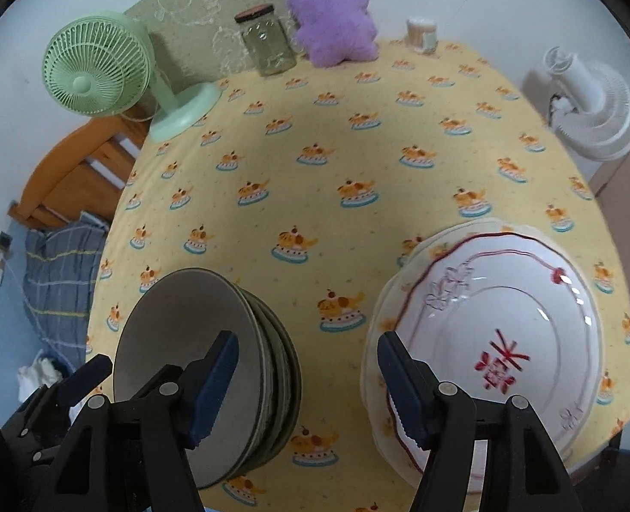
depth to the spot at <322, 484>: 0.153 m
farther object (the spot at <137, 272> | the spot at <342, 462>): the spot at <137, 272>
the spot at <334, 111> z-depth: 0.319 m
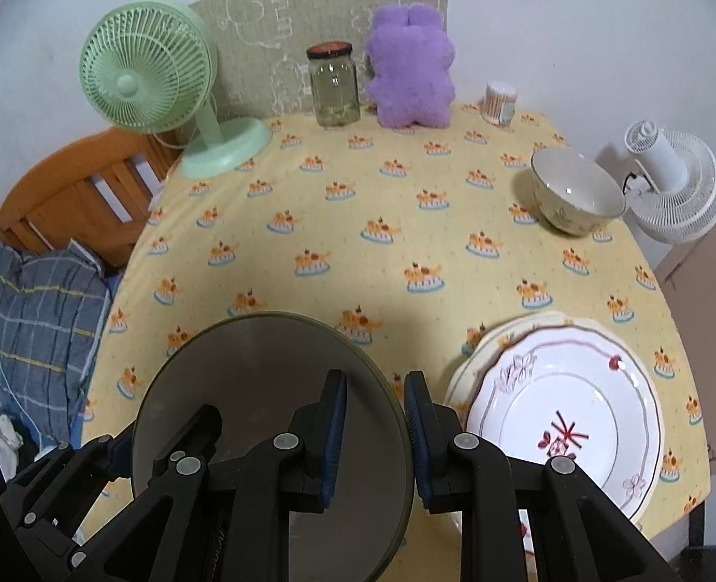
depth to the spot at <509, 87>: 0.424 m
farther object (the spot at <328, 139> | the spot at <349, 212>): the spot at <328, 139>
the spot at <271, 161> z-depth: 0.451 m
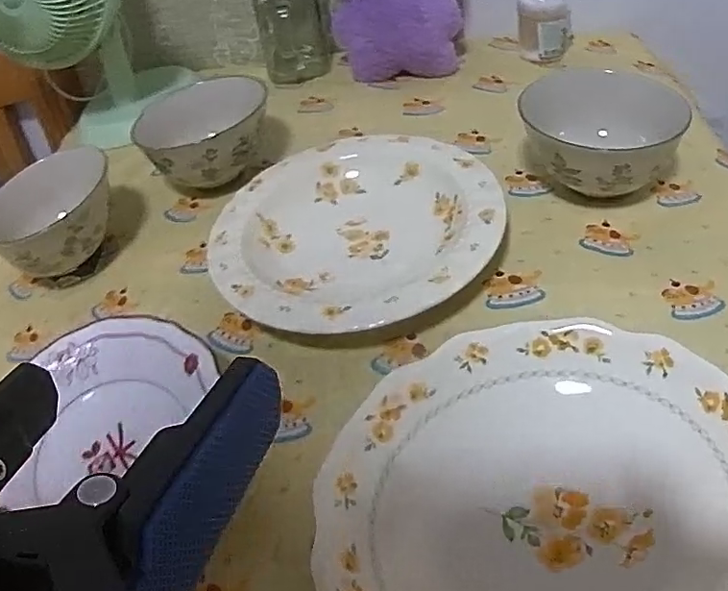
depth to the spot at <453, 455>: 0.285 m
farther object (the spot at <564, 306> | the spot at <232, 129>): the spot at <232, 129>
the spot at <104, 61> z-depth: 0.613 m
